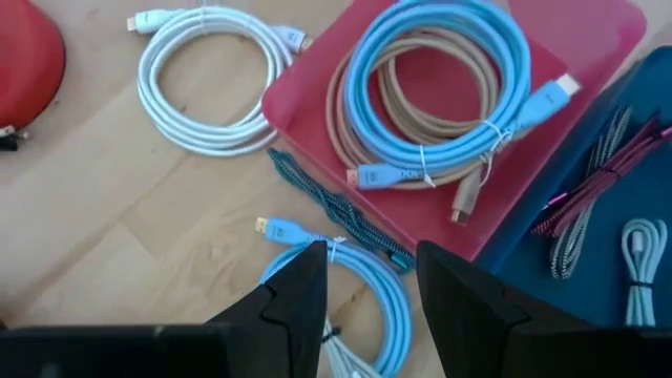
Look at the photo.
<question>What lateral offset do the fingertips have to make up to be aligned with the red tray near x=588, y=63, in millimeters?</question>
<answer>Right by 218 millimeters</answer>
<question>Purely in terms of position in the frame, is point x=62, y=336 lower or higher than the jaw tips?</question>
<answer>Lower</answer>
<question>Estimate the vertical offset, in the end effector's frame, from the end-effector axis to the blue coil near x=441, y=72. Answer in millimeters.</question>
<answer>Up by 52 millimeters</answer>
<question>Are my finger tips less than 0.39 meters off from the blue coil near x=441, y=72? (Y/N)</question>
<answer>Y</answer>
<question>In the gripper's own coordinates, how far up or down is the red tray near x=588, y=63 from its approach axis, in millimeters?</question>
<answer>Up by 61 millimeters</answer>
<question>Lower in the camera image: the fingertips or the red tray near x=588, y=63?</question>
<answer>The fingertips</answer>
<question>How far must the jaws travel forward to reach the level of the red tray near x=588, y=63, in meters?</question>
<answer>Approx. 0.234 meters</answer>
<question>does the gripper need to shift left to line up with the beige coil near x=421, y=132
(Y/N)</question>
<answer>N</answer>
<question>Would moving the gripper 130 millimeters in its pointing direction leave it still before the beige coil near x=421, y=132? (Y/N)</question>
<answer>Y</answer>
